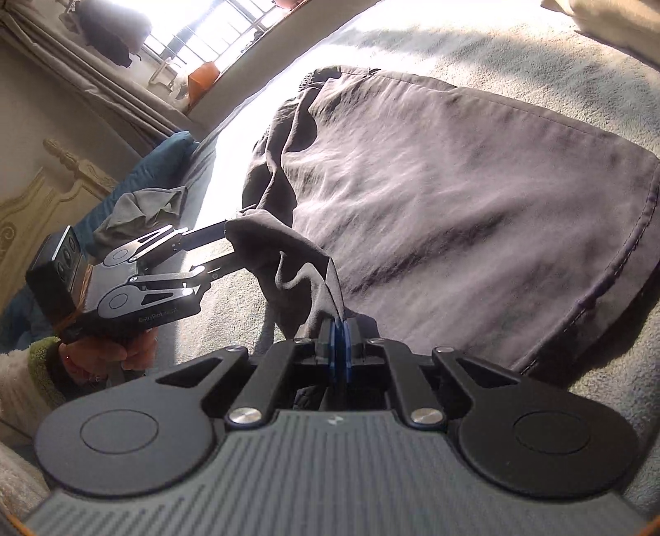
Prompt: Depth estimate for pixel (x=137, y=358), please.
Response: 9.0in

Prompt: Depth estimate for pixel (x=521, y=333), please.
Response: 5.0in

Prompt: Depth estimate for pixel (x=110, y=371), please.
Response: 7.9in

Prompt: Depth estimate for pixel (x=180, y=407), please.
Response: 2.2in

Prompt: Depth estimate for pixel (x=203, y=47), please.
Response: 76.4in

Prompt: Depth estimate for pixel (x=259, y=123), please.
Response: 25.2in

